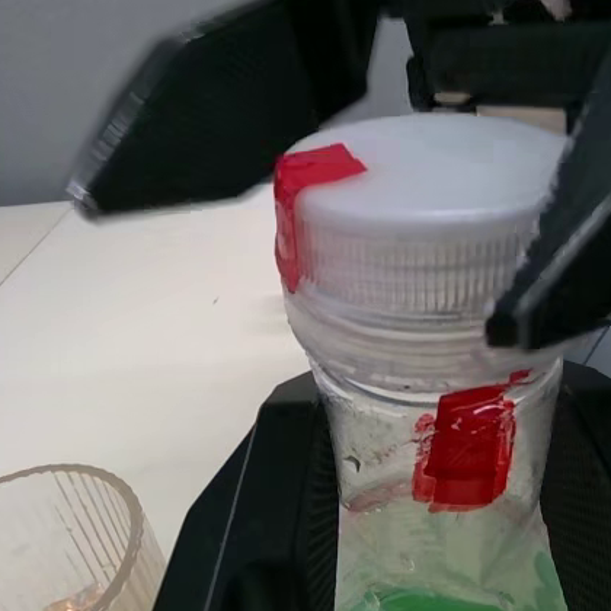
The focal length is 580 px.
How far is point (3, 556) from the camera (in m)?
0.170
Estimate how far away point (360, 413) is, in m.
0.069
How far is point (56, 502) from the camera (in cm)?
17.7
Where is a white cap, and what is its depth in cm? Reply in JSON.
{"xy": [421, 237], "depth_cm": 5.5}
